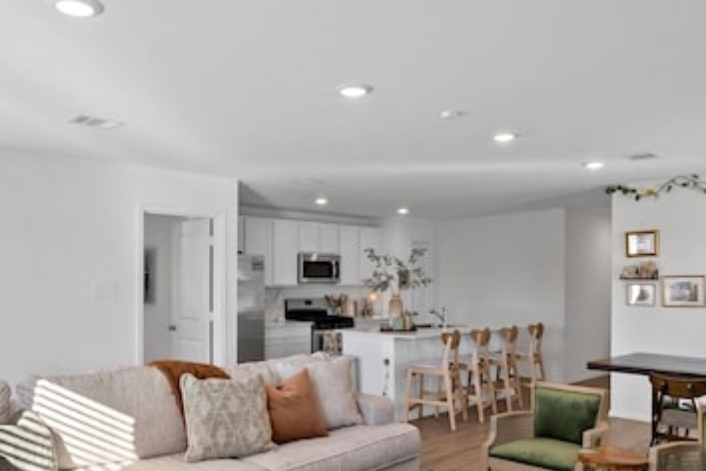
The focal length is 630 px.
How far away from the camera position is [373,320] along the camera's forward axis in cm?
907

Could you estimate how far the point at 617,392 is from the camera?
6.36 metres

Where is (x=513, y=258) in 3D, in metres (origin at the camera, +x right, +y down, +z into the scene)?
(2.27, 0.34, 9.04)

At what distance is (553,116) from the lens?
3.67 metres

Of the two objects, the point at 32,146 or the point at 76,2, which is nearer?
the point at 76,2

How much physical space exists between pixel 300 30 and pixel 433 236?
771 cm

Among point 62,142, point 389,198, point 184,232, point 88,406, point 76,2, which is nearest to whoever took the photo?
point 76,2

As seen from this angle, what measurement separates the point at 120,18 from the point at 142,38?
196 mm

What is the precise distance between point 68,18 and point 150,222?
4.57 meters

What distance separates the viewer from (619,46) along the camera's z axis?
2596 millimetres

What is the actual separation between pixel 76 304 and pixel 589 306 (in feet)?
21.5

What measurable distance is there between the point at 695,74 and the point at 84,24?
2.61 m

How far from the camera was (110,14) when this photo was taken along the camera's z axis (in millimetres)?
2257

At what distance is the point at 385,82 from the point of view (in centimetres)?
304

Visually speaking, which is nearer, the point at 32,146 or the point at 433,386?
the point at 32,146

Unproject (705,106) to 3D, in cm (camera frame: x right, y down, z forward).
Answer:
(188, -68, 348)

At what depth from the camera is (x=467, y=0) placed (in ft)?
7.10

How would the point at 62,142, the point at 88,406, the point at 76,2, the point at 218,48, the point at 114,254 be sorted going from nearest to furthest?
the point at 76,2, the point at 218,48, the point at 88,406, the point at 62,142, the point at 114,254

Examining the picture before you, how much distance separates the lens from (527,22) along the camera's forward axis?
2.36 m

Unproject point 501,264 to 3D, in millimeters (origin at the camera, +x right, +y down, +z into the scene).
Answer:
(2135, 434, 9190)

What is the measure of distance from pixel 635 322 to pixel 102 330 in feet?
16.1

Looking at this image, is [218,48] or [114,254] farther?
[114,254]

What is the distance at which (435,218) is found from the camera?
9.62 meters
